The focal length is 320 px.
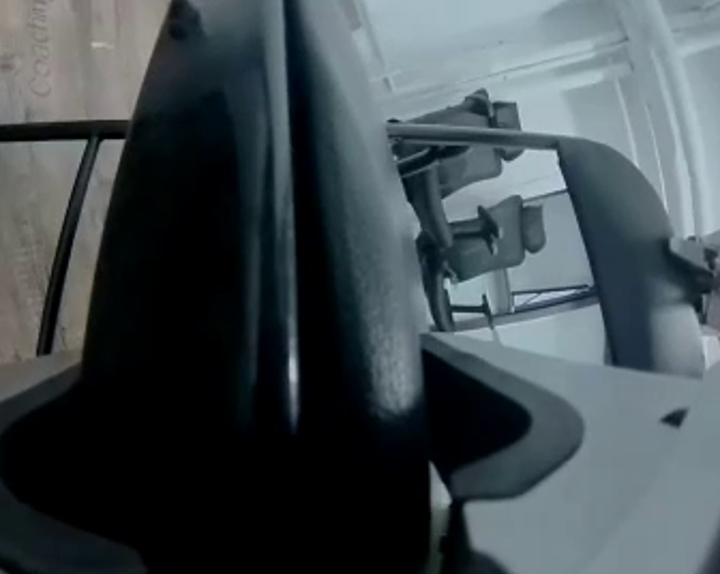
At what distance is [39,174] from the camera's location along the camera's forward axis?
262 mm

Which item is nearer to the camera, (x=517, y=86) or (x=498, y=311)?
(x=517, y=86)

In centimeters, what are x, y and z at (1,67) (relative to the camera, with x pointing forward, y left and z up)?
(17.4, 44.0, 24.6)

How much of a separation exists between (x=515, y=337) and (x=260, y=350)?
9.678 feet

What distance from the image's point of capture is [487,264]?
221.5 centimetres

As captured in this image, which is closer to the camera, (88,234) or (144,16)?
(88,234)

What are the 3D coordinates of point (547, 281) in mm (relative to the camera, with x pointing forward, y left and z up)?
(2484, -1431, -17)

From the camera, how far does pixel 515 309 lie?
8.714ft

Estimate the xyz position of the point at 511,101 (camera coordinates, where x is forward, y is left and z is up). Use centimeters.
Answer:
(167.3, -94.1, 100.2)

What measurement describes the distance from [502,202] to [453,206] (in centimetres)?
30.6

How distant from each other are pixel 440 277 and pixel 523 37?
1.745m

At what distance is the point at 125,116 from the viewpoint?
39.2 cm

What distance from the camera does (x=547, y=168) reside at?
2.006 metres

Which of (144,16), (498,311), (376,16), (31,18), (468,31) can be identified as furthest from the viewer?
(498,311)

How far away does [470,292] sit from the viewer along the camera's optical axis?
2716 millimetres

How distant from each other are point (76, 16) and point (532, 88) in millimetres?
2221

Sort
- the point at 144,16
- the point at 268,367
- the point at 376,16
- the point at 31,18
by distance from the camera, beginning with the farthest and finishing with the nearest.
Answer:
the point at 376,16 > the point at 144,16 > the point at 31,18 > the point at 268,367

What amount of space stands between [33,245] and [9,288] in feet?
0.204

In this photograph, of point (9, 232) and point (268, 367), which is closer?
point (268, 367)

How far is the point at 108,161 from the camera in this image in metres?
0.367

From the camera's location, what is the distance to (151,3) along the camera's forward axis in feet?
1.343

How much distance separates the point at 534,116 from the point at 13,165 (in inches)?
99.95

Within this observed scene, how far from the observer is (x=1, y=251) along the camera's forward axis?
0.227 meters
